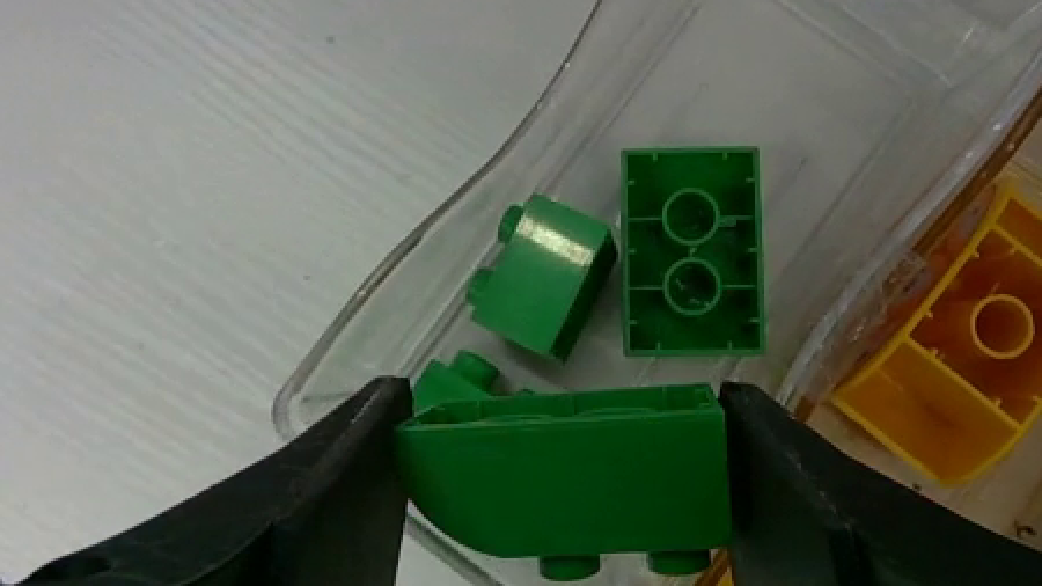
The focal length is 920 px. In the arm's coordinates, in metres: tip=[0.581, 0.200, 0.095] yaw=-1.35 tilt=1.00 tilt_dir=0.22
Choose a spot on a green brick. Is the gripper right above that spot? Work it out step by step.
Green brick: pixel (566, 464)
Where the gripper would land: (561, 399)
Offset right in the picture ~ 0.001 m
Offset up in the picture ~ -0.008 m
Picture right, in the arm's axes = (cos(yaw), sin(yaw)) = (cos(-1.35), sin(-1.35)) = (0.219, -0.976)
Picture up, in the arm's axes = (-sin(yaw), cos(yaw)) = (0.976, 0.219)
Move = offset right * picture right + offset up * picture up = 0.001 * (0.219, -0.976) + (-0.008) * (0.976, 0.219) = (-0.008, -0.003) m
Goal = tip + move = (0.581, 0.200) + (-0.008, -0.003) = (0.573, 0.197) m
Length of the move = sqrt((-0.008)**2 + (-0.003)**2) = 0.009 m
Lined up (within 0.02 m)? 0.009 < 0.02, so yes
